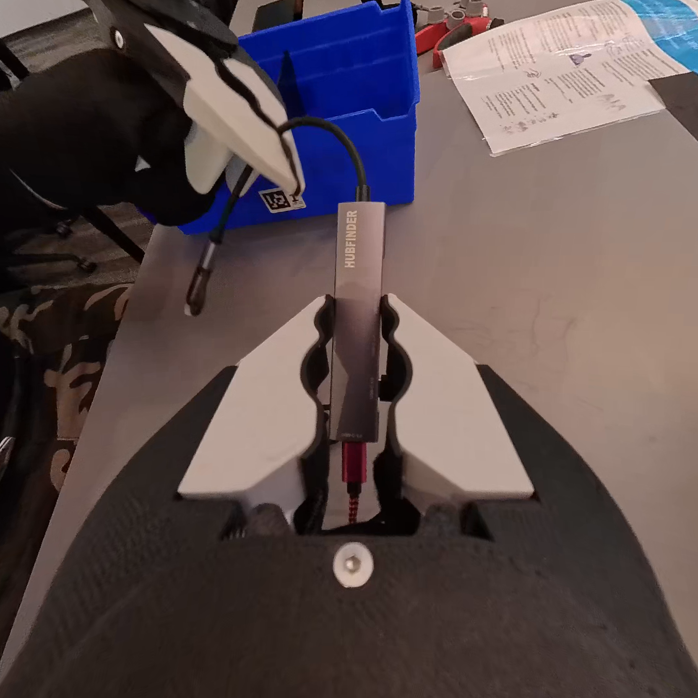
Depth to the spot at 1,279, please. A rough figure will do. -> About 0.56 m from the camera.
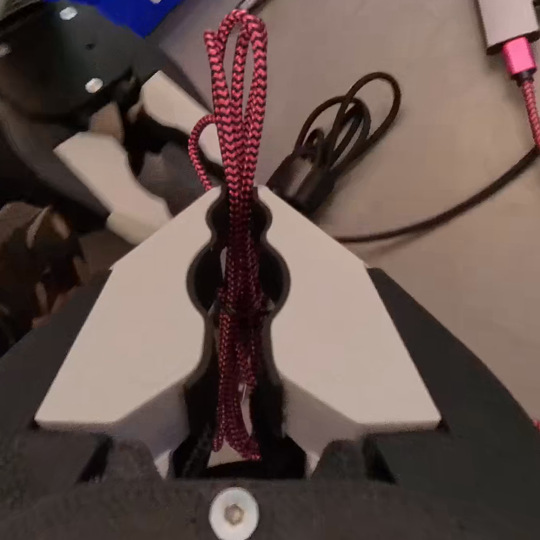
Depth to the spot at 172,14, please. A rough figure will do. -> About 0.33 m from the camera.
